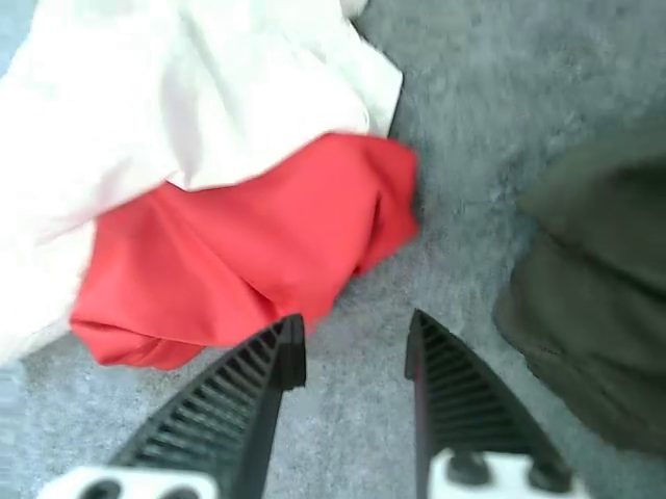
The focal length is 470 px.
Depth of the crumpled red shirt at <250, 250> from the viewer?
~0.229 meters

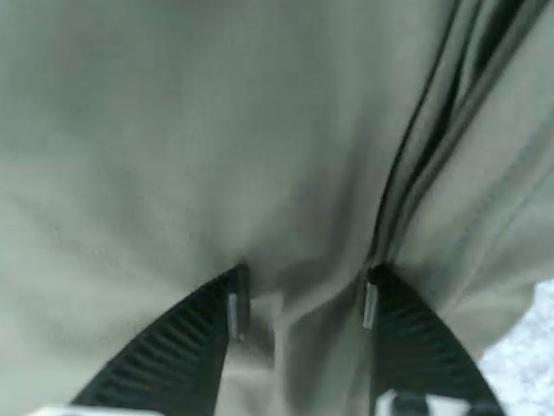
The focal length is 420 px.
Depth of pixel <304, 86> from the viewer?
~0.111 meters

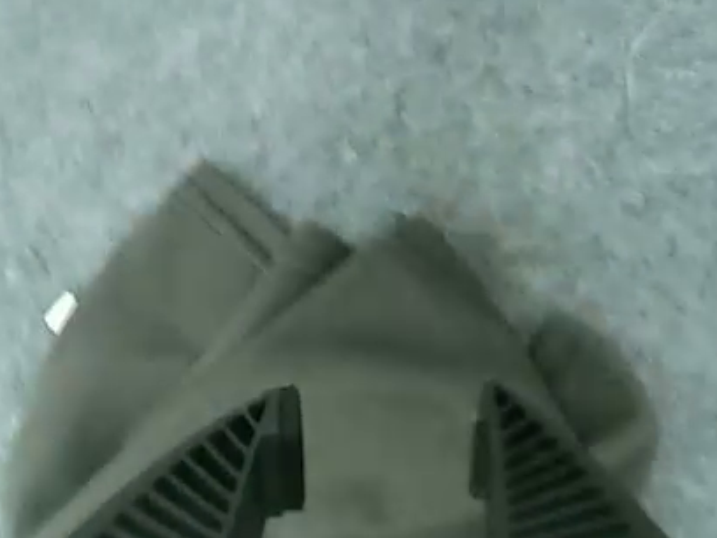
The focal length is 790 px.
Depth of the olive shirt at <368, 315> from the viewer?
~0.269 meters

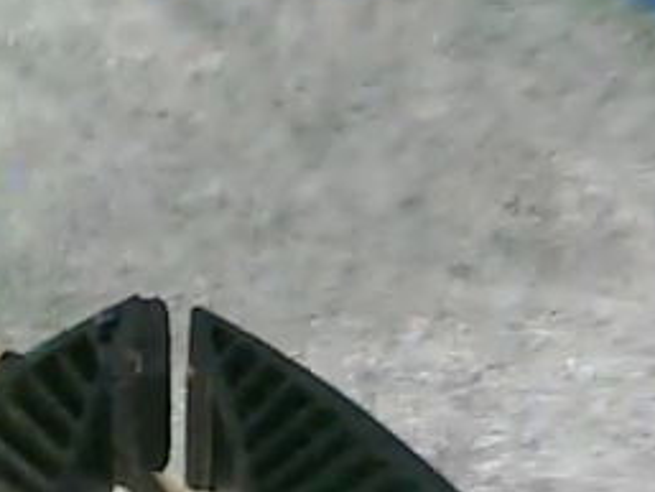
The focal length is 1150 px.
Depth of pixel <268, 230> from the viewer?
~0.215 meters

